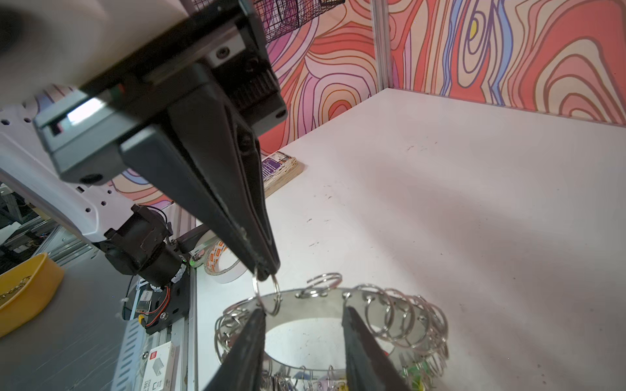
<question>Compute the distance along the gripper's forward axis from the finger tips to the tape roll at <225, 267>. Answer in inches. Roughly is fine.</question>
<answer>Around 9 inches forward.</answer>
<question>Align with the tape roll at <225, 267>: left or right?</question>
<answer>The answer is left.</answer>
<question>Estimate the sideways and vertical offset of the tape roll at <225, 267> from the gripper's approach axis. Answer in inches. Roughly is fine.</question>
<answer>It's 6 inches left and 8 inches down in the gripper's frame.</answer>
